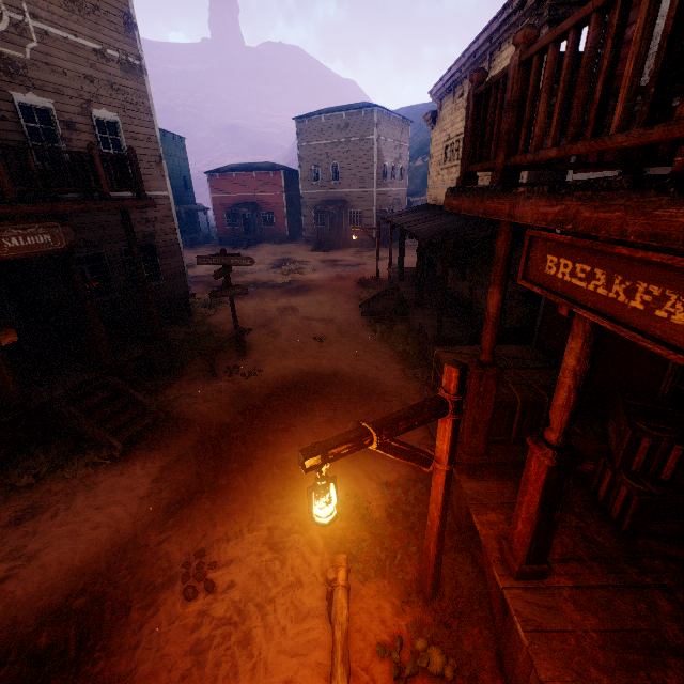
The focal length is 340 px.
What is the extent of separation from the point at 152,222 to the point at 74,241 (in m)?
6.05

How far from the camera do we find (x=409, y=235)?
413 inches

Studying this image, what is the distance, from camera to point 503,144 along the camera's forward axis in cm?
293

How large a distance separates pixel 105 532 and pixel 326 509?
475 centimetres

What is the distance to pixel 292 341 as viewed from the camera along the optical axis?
12336 mm

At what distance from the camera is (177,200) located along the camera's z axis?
3722 centimetres

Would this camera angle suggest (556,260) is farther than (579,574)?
No

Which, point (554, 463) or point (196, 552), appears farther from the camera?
point (196, 552)

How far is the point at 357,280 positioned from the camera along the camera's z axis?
1905 centimetres

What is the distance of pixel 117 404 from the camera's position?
7973mm

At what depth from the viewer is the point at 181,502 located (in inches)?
234

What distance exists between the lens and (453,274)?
44.5 ft

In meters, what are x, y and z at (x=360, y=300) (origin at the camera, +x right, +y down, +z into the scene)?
(0.92, -2.02, 16.78)

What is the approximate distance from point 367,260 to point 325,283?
7.82m

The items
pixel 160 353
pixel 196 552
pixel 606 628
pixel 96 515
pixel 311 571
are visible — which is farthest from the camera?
pixel 160 353

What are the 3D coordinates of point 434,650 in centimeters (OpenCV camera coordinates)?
(103, 342, 380)

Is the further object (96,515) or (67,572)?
(96,515)

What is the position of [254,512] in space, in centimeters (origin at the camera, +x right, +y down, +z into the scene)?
(-146, 285, 572)

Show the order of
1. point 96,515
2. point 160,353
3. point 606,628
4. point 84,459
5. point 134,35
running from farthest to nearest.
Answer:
point 134,35
point 160,353
point 84,459
point 96,515
point 606,628

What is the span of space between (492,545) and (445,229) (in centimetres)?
755

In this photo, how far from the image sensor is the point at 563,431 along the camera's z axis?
9.91 feet

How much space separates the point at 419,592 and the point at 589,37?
5.63 metres

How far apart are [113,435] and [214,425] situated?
2064 mm
